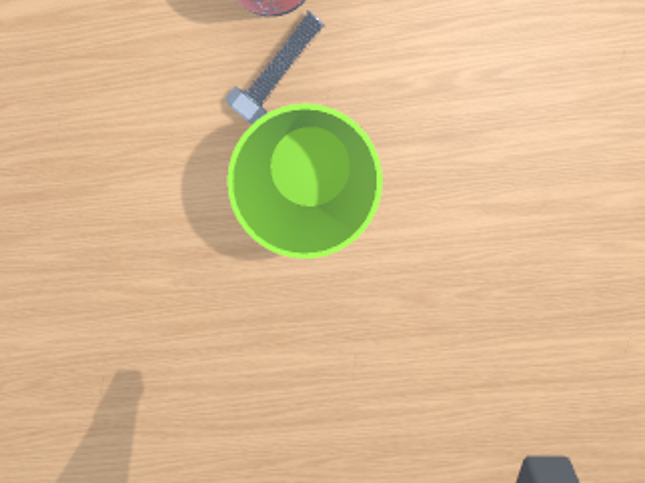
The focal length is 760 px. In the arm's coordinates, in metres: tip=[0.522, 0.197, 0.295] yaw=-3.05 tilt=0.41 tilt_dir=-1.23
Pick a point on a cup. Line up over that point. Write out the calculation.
Cup: at (305, 181)
Spot straight below the gripper: (309, 211)
Gap right in the image ≈ -0.003 m
Gap up in the image ≈ 0.018 m
Image right, in the arm's axes = (cos(yaw), sin(yaw)) = (cos(-3.05), sin(-3.05)) = (-0.996, -0.091)
Image up, in the arm's axes = (-sin(yaw), cos(yaw)) = (0.091, -0.996)
Move = gap right × image right + gap up × image up = -0.003 × (-0.996, -0.091) + 0.018 × (0.091, -0.996) = (0.005, -0.018) m
Target = tip + move = (0.522, 0.197) + (0.005, -0.018) = (0.527, 0.179) m
Length of the move = √(0.005² + (-0.018)²) = 0.019 m
Lined up already (within 0.02 m)? 0.019 < 0.02, so yes
